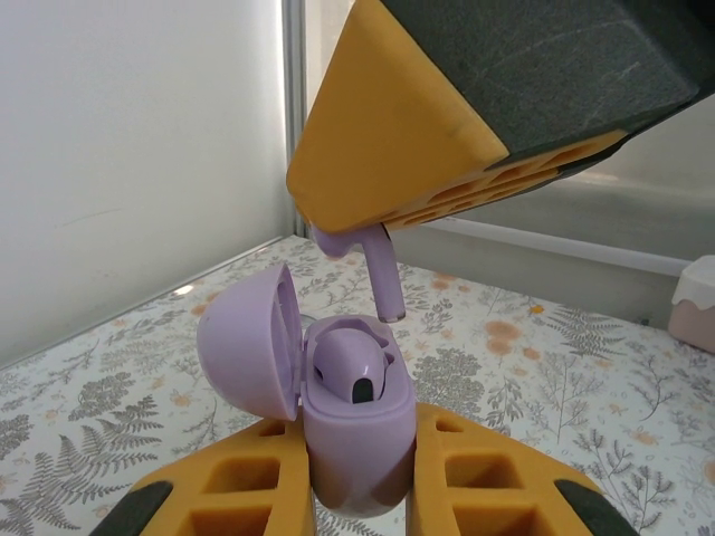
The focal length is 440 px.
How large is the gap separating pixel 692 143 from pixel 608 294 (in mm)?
252

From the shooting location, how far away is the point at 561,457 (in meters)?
0.395

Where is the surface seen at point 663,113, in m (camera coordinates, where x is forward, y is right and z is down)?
(0.072, 0.051, -0.026)

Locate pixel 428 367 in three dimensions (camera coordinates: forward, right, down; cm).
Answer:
(51.0, 8.8, 11.6)

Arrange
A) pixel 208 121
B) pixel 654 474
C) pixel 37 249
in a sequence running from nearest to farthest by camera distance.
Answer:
pixel 654 474, pixel 37 249, pixel 208 121

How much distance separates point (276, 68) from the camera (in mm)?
814

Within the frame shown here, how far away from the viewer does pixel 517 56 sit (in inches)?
2.74

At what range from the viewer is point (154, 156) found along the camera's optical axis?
2.156 ft

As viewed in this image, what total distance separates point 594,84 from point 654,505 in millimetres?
415

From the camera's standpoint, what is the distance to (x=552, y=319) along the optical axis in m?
0.614

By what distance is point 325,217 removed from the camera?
8.8cm

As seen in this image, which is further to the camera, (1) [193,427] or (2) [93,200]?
(2) [93,200]

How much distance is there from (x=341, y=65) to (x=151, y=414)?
44.6 centimetres

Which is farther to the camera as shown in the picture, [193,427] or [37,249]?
[37,249]

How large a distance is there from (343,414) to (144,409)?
44.0 cm

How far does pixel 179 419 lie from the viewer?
0.428m

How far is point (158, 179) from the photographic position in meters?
0.672

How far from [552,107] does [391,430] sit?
0.189 ft

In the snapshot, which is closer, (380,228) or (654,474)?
(380,228)

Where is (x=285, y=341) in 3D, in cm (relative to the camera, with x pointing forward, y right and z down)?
(7.9, -1.2, 1.3)

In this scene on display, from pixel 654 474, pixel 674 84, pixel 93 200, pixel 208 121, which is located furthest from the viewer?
pixel 208 121

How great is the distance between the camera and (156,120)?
645 mm

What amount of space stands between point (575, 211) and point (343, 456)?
2.444 ft
